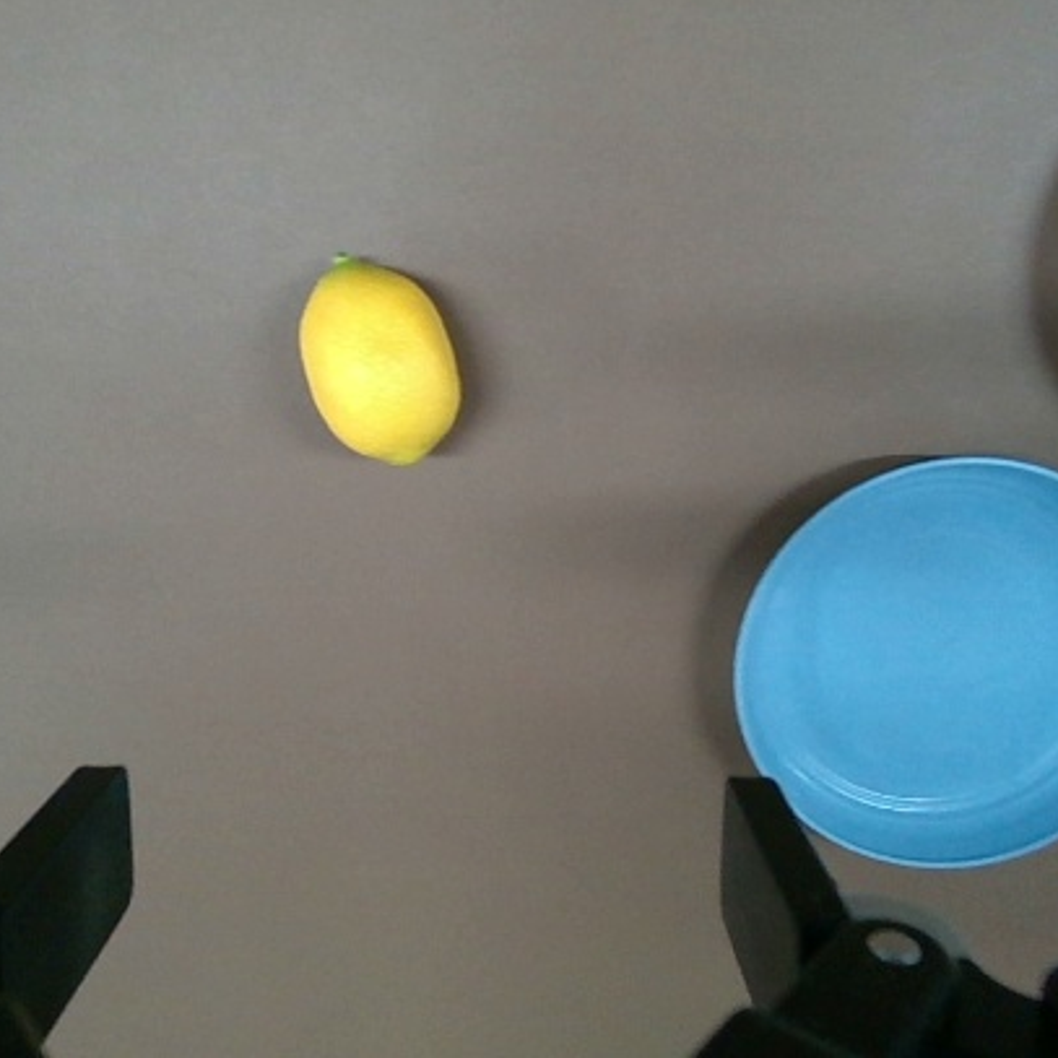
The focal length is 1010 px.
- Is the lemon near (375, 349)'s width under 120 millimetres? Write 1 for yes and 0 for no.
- 1
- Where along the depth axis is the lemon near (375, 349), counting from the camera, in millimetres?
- 404 millimetres.
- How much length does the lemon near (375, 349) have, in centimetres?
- 9 centimetres.
